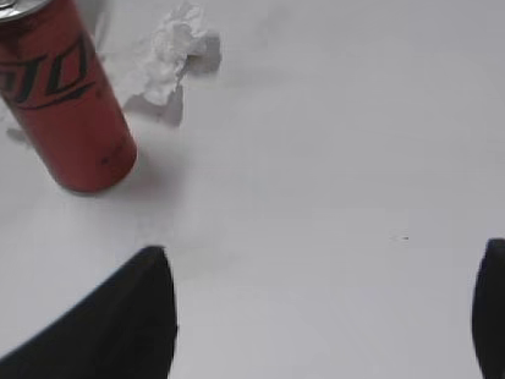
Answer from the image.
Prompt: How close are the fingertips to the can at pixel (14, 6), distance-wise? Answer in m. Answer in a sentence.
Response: The separation between the fingertips and the can at pixel (14, 6) measures 0.235 m.

